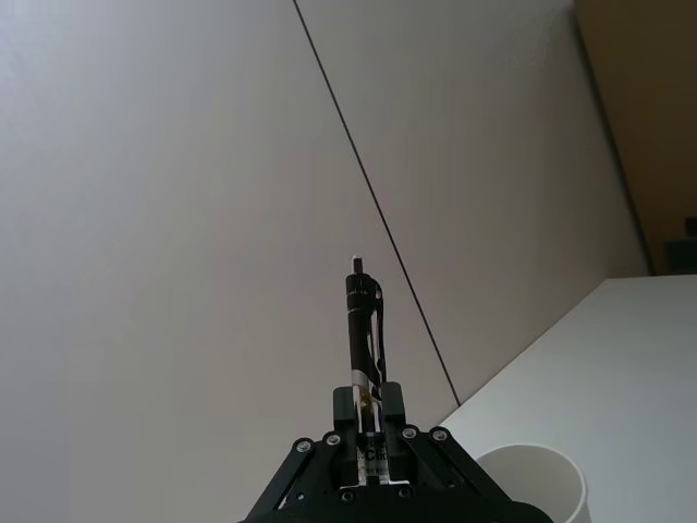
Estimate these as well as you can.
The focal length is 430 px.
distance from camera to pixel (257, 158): 48.3 cm
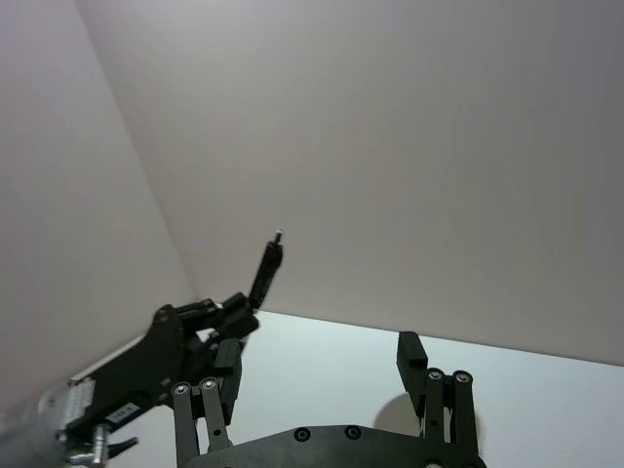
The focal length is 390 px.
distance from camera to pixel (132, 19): 70.4 cm
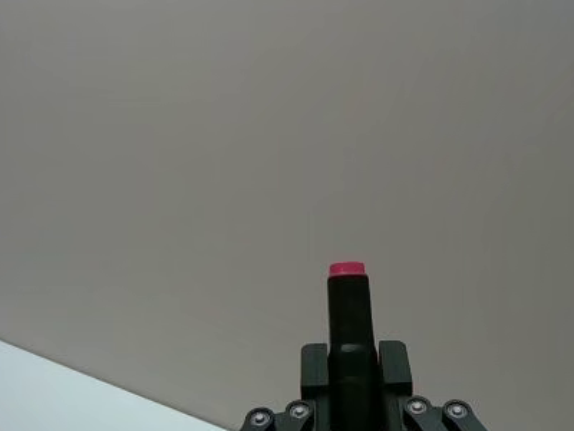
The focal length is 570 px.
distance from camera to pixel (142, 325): 55.1 cm
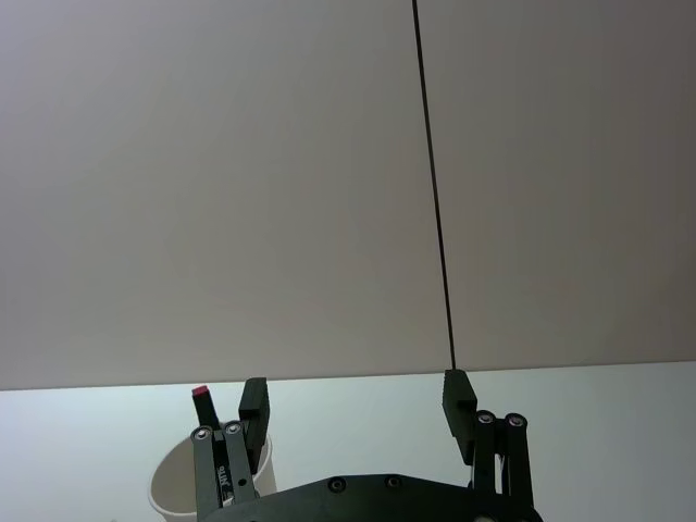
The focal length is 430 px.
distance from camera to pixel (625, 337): 49.1 cm
